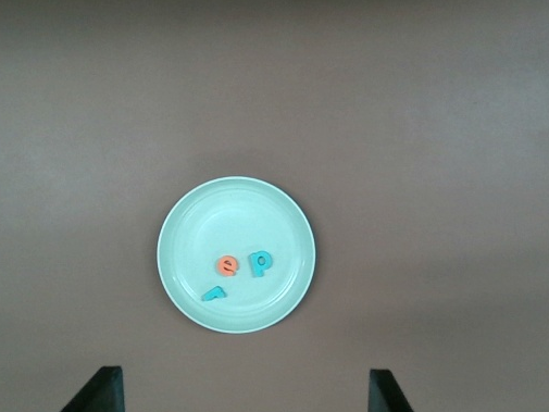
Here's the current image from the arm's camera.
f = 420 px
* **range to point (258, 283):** 54.9 cm
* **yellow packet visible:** No
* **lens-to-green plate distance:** 54.5 cm
